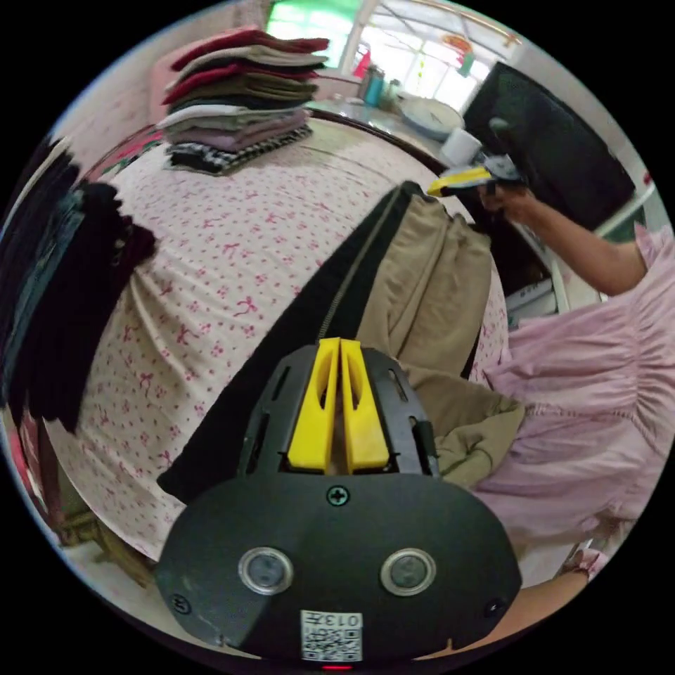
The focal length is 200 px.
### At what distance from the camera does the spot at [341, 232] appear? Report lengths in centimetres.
40.6 centimetres

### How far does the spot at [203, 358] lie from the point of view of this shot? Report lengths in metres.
0.280 metres

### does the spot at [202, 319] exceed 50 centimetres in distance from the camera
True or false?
false

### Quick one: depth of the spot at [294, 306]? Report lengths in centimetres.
30.2 centimetres

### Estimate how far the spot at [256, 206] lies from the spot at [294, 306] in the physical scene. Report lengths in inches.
12.1 inches

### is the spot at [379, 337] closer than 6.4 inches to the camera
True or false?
false

